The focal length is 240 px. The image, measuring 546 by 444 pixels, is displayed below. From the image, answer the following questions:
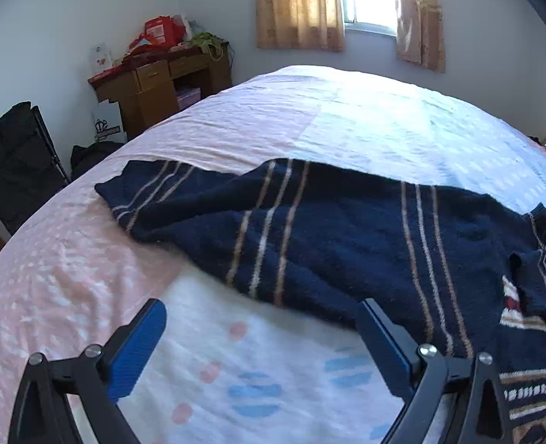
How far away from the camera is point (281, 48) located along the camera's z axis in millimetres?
1633

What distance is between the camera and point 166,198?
23.6 cm

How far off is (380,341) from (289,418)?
7.8 centimetres

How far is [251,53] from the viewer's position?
1741 mm

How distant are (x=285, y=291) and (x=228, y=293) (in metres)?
0.043

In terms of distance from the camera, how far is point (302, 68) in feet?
3.211

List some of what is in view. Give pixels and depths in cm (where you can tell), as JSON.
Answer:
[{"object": "black folding chair", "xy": [15, 156]}, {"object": "bed", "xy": [363, 125], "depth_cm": 40.3}, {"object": "wooden desk", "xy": [162, 86], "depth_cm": 129.8}]

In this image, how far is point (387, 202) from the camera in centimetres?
23.3

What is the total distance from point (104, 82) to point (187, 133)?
1.535 metres

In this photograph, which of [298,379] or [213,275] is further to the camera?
[213,275]

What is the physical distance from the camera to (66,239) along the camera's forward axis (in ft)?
0.705

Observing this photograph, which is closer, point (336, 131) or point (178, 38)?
point (336, 131)

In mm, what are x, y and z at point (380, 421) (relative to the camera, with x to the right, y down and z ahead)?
(69, 121, 96)

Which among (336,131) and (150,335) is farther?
(336,131)

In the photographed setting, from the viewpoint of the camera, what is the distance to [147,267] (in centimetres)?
18.6

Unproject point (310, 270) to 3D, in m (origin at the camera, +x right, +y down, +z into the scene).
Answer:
(0.029, 0.037, 0.176)

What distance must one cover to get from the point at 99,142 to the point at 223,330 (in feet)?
5.947

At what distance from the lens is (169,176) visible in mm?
270
